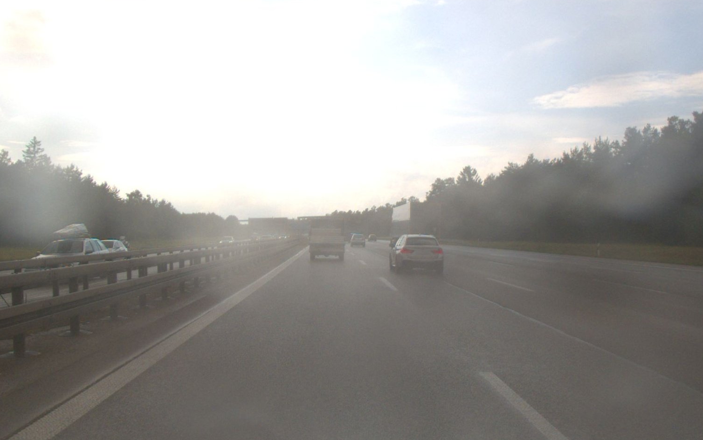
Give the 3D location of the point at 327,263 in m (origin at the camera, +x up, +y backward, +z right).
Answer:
(-2.29, -41.13, -1.30)

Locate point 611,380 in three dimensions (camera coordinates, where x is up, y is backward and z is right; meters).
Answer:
(-1.66, -8.18, 2.83)

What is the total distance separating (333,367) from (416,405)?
7.15ft

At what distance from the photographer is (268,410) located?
660 centimetres

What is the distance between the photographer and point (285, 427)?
603cm

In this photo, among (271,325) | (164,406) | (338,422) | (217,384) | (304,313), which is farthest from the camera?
(304,313)

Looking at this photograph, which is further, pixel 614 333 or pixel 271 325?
pixel 271 325

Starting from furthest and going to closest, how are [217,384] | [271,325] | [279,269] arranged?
1. [279,269]
2. [271,325]
3. [217,384]

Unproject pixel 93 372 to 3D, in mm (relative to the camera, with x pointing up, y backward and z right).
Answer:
(-1621, -8385, -2883)

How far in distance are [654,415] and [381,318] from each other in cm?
731

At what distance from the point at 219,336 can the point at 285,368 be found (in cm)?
308

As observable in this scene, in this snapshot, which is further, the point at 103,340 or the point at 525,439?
the point at 103,340

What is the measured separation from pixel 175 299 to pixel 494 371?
1027cm

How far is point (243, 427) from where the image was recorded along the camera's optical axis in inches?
235

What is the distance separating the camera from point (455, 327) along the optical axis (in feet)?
40.9

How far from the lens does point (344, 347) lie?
10358 mm

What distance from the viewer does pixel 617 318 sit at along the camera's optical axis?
1405cm

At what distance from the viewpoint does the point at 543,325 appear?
13.0m

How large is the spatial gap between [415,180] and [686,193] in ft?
72.1

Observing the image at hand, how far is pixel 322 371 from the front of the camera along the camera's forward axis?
8.52m

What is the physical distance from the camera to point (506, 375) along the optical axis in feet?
27.0

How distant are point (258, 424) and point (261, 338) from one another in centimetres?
480

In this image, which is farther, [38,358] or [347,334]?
[347,334]
